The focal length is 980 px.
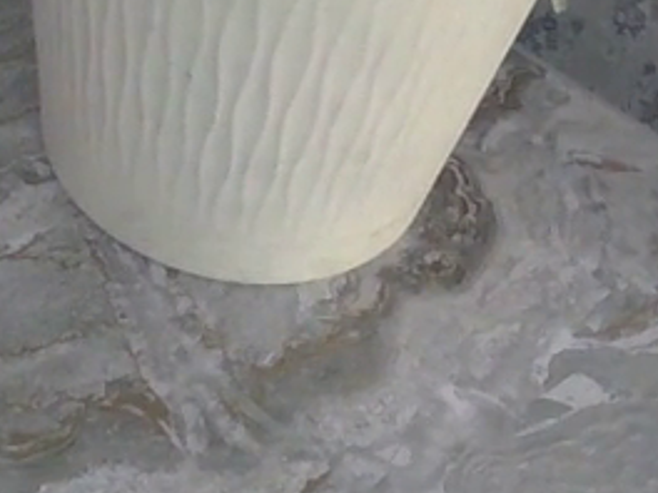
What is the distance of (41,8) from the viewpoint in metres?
0.43

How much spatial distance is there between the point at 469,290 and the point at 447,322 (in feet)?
0.09

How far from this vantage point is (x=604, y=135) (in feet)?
2.12

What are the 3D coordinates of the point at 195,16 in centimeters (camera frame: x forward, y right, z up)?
(36.5, -5.0, 8.5)

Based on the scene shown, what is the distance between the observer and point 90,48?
1.335 ft

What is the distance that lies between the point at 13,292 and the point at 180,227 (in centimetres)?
8.5

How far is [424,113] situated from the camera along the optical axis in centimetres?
42.4

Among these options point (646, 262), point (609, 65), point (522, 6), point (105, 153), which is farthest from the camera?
point (609, 65)

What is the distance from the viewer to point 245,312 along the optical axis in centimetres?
48.5

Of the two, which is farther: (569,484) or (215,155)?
(569,484)

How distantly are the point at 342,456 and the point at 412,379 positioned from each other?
6.0 cm

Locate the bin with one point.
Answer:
(257, 26)

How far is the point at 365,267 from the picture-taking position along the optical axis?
522mm

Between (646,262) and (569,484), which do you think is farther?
(646,262)

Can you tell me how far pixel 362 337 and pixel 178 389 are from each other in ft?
0.32

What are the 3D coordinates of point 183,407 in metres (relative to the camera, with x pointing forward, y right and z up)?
(0.441, -0.066, -0.073)

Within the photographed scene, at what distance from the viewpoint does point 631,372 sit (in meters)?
0.52

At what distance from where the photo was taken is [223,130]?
407mm
